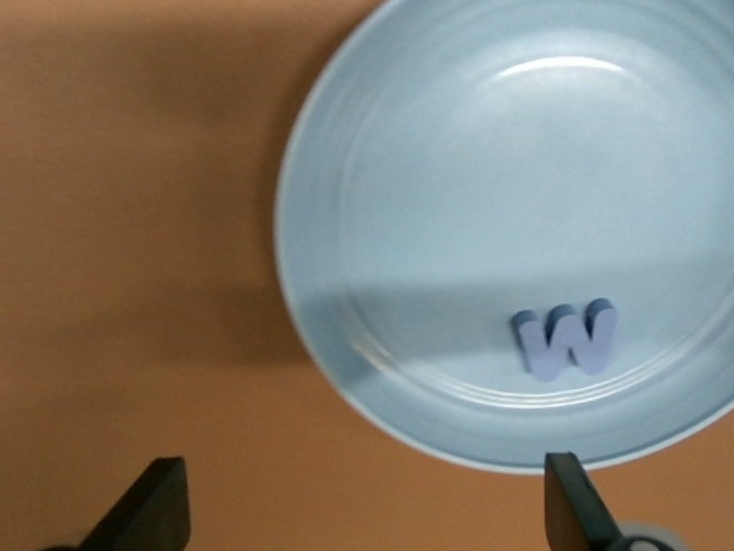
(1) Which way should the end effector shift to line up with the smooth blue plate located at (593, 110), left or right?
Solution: The smooth blue plate located at (593, 110)? right.
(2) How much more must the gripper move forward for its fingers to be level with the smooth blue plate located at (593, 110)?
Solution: Estimated 5.5 centimeters.
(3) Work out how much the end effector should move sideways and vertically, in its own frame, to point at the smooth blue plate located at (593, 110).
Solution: Go 7.6 centimeters right and 9.9 centimeters up.
